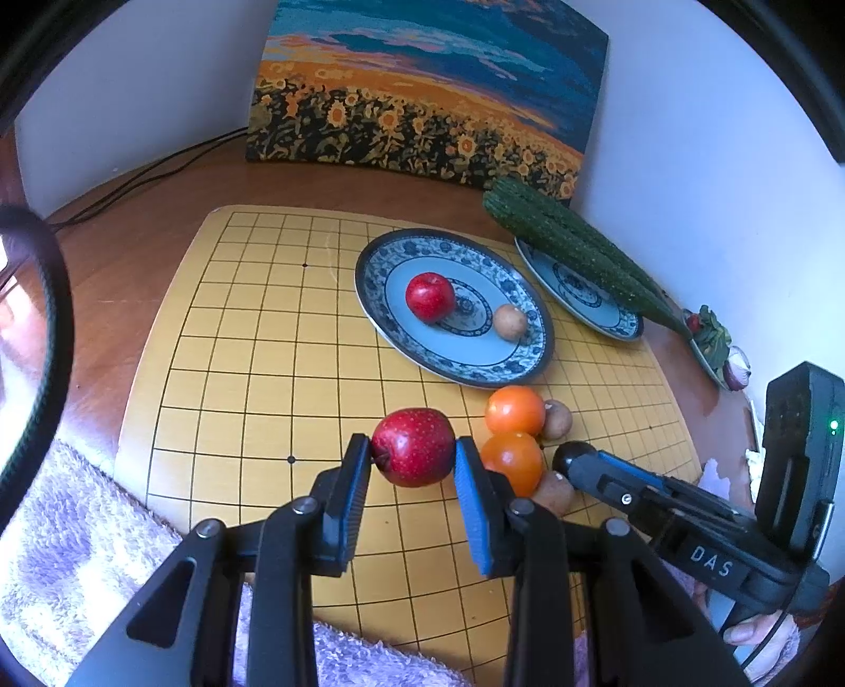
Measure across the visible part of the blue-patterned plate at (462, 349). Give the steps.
Actual size ≈ 14.4 cm
Edge pixels: (366, 246), (542, 368)
Apparent size = √((542 − 366)² + (368 − 246)²) = 214 px
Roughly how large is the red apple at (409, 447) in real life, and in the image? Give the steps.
Actual size ≈ 3.0 cm
Edge pixels: (371, 447), (454, 447)
Apparent size = 454 − 371 = 83 px
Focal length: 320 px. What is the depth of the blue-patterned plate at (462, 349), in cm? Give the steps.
Distance from the camera = focal length × actual size ÷ apparent size = 320 × 14.4 ÷ 214 = 21.5 cm
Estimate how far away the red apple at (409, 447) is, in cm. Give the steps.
Distance from the camera = focal length × actual size ÷ apparent size = 320 × 3.0 ÷ 83 = 11.6 cm
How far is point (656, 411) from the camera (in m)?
0.240
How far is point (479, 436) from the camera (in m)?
0.172
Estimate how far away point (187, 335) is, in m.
0.151
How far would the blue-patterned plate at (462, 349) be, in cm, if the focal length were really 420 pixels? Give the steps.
Distance from the camera = focal length × actual size ÷ apparent size = 420 × 14.4 ÷ 214 = 28.3 cm
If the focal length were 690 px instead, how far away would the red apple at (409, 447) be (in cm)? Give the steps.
Distance from the camera = focal length × actual size ÷ apparent size = 690 × 3.0 ÷ 83 = 24.9 cm
